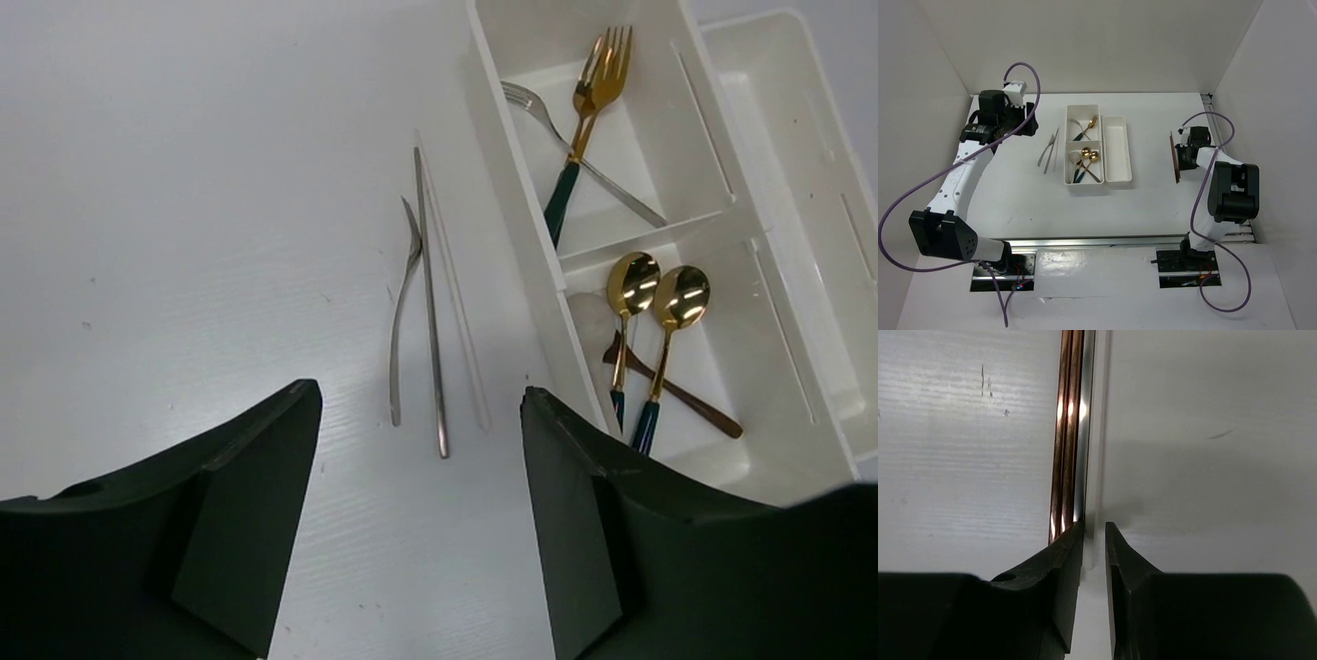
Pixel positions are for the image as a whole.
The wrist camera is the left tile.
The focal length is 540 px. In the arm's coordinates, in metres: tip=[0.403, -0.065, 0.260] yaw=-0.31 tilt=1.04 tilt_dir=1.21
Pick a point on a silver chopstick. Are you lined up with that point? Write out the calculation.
Silver chopstick: pixel (430, 312)
Spot straight below the gripper: (403, 411)
Gap right in the picture ≈ 0.019 m
Gap up in the picture ≈ 0.073 m
Picture right, in the arm's axes = (cos(yaw), sin(yaw)) = (cos(-0.31), sin(-0.31)) = (0.952, -0.305)
Picture up, in the arm's axes = (-sin(yaw), cos(yaw)) = (0.305, 0.952)
Move = gap right × picture right + gap up × picture up = 0.019 × (0.952, -0.305) + 0.073 × (0.305, 0.952) = (0.040, 0.064) m
Target = tip + move = (0.403, -0.065) + (0.040, 0.064) = (0.443, -0.001) m
Length of the move = √(0.040² + 0.064²) = 0.075 m
Lined up (within 0.02 m)? 0.075 ≥ 0.02, so no
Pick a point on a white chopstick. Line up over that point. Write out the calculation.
White chopstick: pixel (461, 322)
Spot straight below the gripper: (403, 411)
Gap right in the picture ≈ 0.043 m
Gap up in the picture ≈ 0.066 m
Picture right, in the arm's axes = (cos(yaw), sin(yaw)) = (cos(-0.31), sin(-0.31)) = (0.952, -0.305)
Picture up, in the arm's axes = (-sin(yaw), cos(yaw)) = (0.305, 0.952)
Move = gap right × picture right + gap up × picture up = 0.043 × (0.952, -0.305) + 0.066 × (0.305, 0.952) = (0.061, 0.050) m
Target = tip + move = (0.403, -0.065) + (0.061, 0.050) = (0.464, -0.015) m
Length of the move = √(0.061² + 0.050²) = 0.079 m
Lined up to begin with (within 0.02 m)? 0.079 ≥ 0.02, so no
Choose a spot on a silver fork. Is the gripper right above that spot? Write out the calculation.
Silver fork: pixel (603, 175)
Spot straight below the gripper: (403, 411)
Gap right in the picture ≈ 0.151 m
Gap up in the picture ≈ 0.180 m
Picture right, in the arm's axes = (cos(yaw), sin(yaw)) = (cos(-0.31), sin(-0.31)) = (0.952, -0.305)
Picture up, in the arm's axes = (-sin(yaw), cos(yaw)) = (0.305, 0.952)
Move = gap right × picture right + gap up × picture up = 0.151 × (0.952, -0.305) + 0.180 × (0.305, 0.952) = (0.199, 0.125) m
Target = tip + move = (0.403, -0.065) + (0.199, 0.125) = (0.602, 0.060) m
Length of the move = √(0.199² + 0.125²) = 0.235 m
Lined up (within 0.02 m)? 0.235 ≥ 0.02, so no
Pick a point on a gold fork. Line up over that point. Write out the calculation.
Gold fork: pixel (587, 101)
Spot straight below the gripper: (403, 411)
Gap right in the picture ≈ 0.138 m
Gap up in the picture ≈ 0.237 m
Picture right, in the arm's axes = (cos(yaw), sin(yaw)) = (cos(-0.31), sin(-0.31)) = (0.952, -0.305)
Picture up, in the arm's axes = (-sin(yaw), cos(yaw)) = (0.305, 0.952)
Move = gap right × picture right + gap up × picture up = 0.138 × (0.952, -0.305) + 0.237 × (0.305, 0.952) = (0.204, 0.184) m
Target = tip + move = (0.403, -0.065) + (0.204, 0.184) = (0.607, 0.119) m
Length of the move = √(0.204² + 0.184²) = 0.275 m
Lined up to begin with (within 0.02 m)? 0.275 ≥ 0.02, so no
